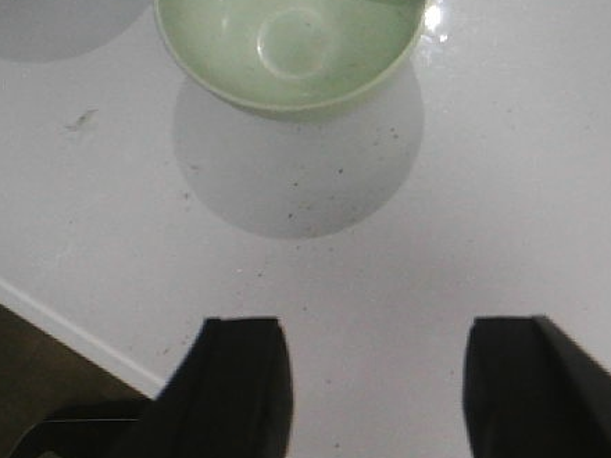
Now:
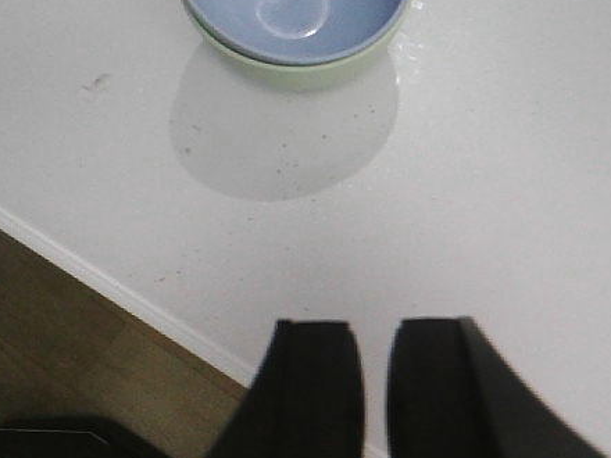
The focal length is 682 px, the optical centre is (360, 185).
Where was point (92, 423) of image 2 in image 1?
[146, 407]
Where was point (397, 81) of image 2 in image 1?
[423, 96]
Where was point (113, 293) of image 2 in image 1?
[112, 369]
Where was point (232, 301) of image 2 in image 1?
hidden
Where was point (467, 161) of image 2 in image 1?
[508, 191]
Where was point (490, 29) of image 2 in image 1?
[532, 23]
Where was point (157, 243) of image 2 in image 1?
[157, 309]
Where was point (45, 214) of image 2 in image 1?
[33, 280]
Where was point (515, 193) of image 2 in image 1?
[568, 228]
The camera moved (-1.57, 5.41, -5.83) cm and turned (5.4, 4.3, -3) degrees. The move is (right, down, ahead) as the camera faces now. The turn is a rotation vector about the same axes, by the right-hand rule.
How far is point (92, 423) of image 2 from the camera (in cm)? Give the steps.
Same point in image 1: (146, 407)
Lens distortion: small
Corrected for the turn = (146, 407) rotated by (-5.4, -4.3, 3) degrees = (65, 474)
Shift in y = 474 - 423 = 51 px
Pixels from centre = 474 - 185 = 289 px
Depth = (focal length * move down - pixels from centre * move ahead) / shift = (682 * 5.41 - 289 * (-5.83)) / 51 = (3689.62 - (-1684.87)) / 51 = 5374.49 / 51 = 105.4 cm
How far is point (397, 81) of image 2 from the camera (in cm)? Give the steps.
Same point in image 1: (423, 96)
Lens distortion: small
Corrected for the turn = (423, 96) rotated by (-5.4, -4.3, 3) degrees = (374, 163)
Shift in y = 163 - 81 = 82 px
Pixels from centre = 163 - 185 = -22 px
Depth = (focal length * move down - pixels from centre * move ahead) / shift = (682 * 5.41 - (-22) * (-5.83)) / 82 = (3689.62 - 128.26) / 82 = 3561.36 / 82 = 43.4 cm
